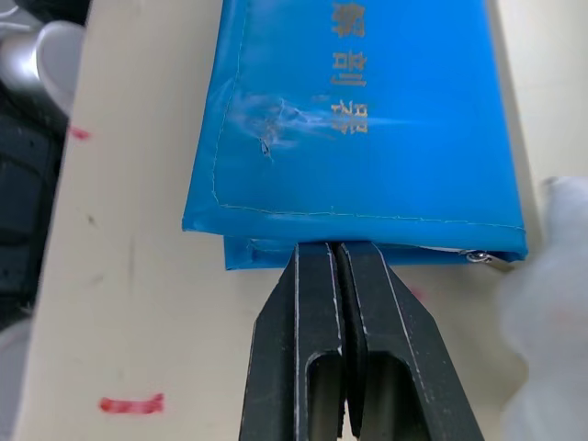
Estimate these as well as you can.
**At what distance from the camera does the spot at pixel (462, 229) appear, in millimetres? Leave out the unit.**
96

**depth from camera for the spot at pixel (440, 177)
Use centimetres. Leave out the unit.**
10.1

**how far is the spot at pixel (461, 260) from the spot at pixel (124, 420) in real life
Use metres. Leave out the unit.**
0.107

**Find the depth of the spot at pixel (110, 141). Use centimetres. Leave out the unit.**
13.0

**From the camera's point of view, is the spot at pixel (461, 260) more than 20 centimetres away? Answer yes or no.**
no

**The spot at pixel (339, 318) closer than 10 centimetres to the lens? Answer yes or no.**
yes

